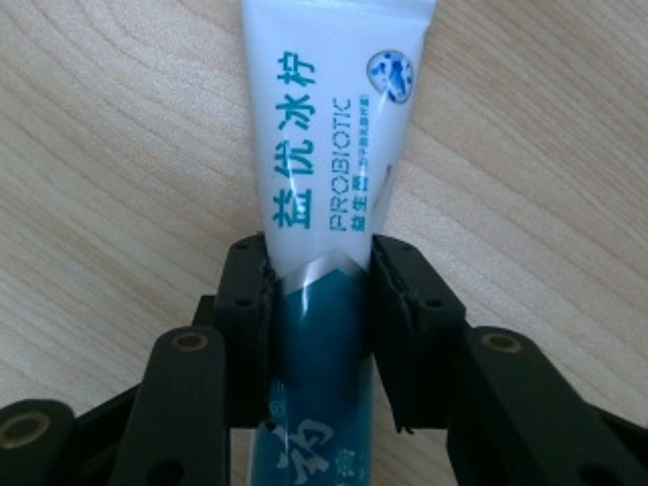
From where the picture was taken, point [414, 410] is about 7.5 centimetres away.
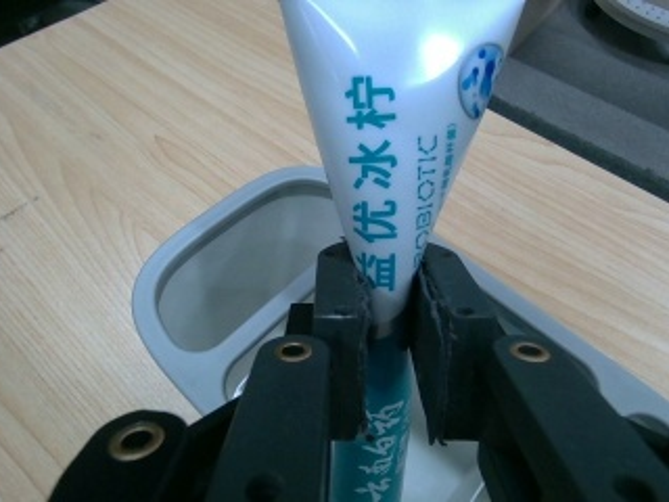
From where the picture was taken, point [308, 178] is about 14.3 centimetres away.
